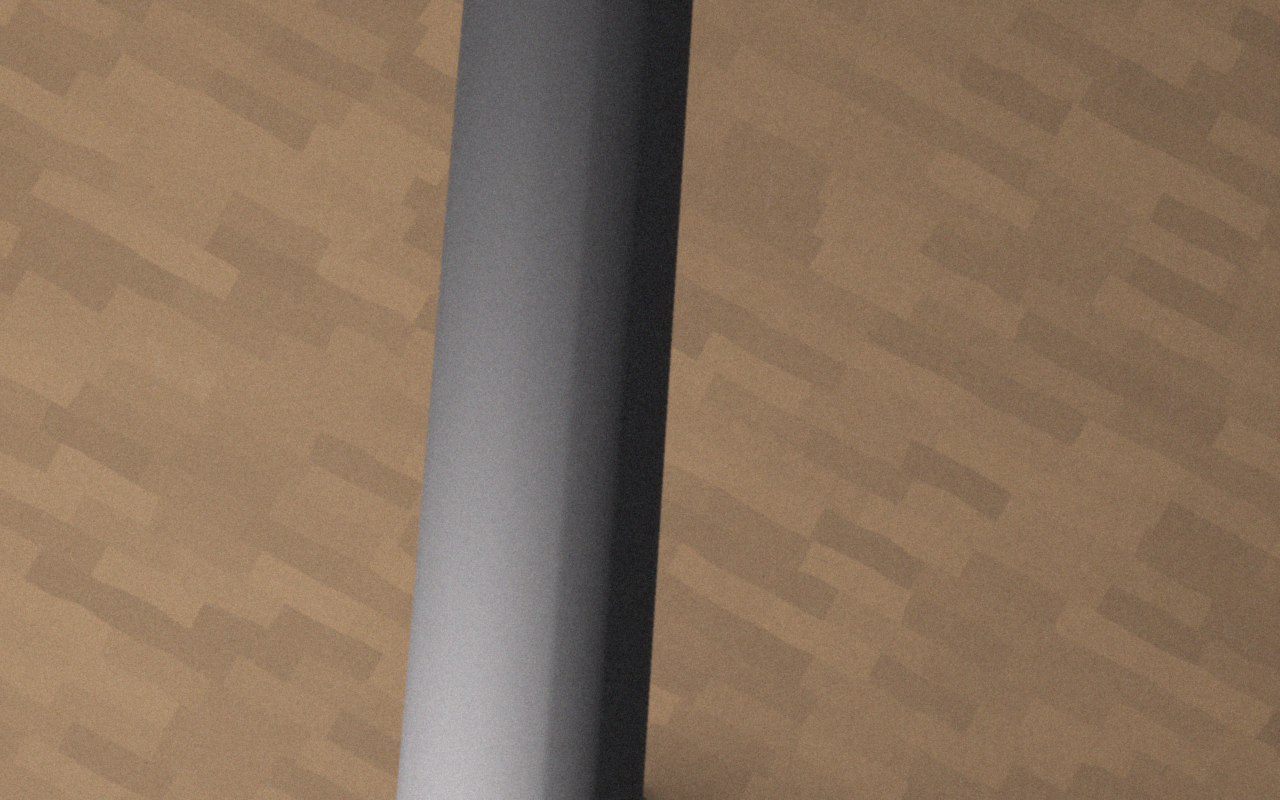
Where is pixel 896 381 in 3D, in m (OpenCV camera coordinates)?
(0.103, -0.007, 1.326)

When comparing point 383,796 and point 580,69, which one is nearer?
point 580,69

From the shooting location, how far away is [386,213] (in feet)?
4.361

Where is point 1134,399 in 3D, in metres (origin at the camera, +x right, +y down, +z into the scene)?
(0.198, 0.000, 1.326)

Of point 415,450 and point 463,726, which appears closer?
point 463,726

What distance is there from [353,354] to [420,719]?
585mm

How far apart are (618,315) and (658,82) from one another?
0.202 ft

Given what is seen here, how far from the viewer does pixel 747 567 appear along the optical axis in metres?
1.323

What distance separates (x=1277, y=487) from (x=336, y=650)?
382 mm

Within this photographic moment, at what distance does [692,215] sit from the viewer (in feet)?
4.361

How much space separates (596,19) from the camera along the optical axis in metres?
0.787

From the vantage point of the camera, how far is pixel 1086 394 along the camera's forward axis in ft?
4.350

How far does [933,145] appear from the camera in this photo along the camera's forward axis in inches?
52.38

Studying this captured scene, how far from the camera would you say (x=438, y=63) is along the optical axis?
1332mm

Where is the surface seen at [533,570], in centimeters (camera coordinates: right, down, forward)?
(-2.4, 3.9, 74.9)

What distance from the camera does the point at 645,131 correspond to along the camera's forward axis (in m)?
0.787

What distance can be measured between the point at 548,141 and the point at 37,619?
605 mm

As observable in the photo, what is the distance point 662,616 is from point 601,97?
1.845 feet

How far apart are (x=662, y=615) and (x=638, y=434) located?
0.558 metres

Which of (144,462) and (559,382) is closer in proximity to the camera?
(559,382)

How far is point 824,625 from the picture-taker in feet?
4.336
